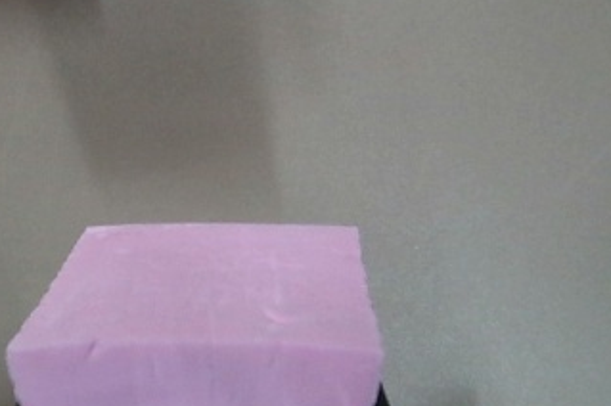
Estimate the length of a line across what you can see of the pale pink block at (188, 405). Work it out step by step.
Actual size ≈ 5.8 cm
Edges: (22, 405), (372, 405)
Apparent size = 372 − 22 = 350 px
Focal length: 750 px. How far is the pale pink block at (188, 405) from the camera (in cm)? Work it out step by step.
Depth = focal length × actual size ÷ apparent size = 750 × 5.8 ÷ 350 = 12.4 cm
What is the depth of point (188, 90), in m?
0.28
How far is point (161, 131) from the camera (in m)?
0.28
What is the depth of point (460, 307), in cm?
28.6
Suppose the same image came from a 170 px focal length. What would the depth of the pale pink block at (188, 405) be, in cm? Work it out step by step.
Depth = focal length × actual size ÷ apparent size = 170 × 5.8 ÷ 350 = 2.8 cm
